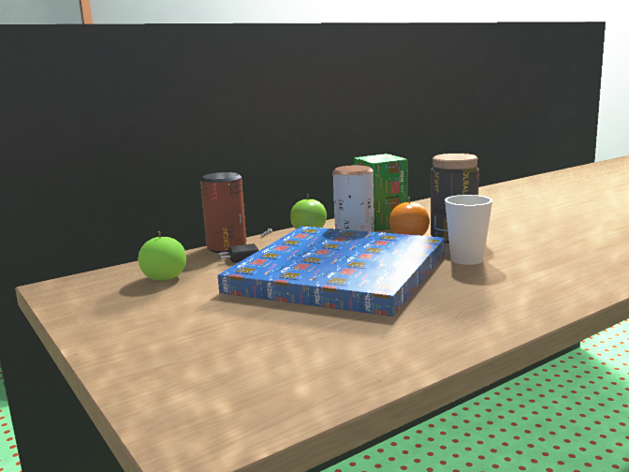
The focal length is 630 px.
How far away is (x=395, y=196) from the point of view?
1.11 m

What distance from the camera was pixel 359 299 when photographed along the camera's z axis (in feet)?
2.51

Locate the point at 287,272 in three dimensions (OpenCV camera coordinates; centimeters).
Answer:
(-3.6, 4.8, 84.5)

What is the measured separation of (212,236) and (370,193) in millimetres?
264

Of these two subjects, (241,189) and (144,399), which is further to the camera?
(241,189)

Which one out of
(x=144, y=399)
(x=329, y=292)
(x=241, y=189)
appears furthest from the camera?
(x=241, y=189)

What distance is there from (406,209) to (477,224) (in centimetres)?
15.7

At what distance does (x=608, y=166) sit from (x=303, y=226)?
3.094 feet

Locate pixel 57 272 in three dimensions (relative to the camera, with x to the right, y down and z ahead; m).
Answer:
(-0.514, 0.072, 1.280)

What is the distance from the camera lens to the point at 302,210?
3.574 feet

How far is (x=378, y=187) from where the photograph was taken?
43.12 inches

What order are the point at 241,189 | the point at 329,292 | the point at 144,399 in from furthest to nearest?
the point at 241,189
the point at 329,292
the point at 144,399

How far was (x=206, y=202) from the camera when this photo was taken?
3.323 ft

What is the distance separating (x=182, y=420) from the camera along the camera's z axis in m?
0.56

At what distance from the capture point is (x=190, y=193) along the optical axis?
4.604 feet

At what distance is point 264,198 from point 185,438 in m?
1.01

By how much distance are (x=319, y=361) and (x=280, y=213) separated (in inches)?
35.98

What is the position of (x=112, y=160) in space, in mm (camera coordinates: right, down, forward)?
(-409, -153, 1295)

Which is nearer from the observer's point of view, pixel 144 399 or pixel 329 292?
pixel 144 399

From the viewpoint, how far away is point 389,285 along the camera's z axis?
0.78 metres

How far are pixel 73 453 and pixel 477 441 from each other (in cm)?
114.9

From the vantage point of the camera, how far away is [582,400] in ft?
6.84
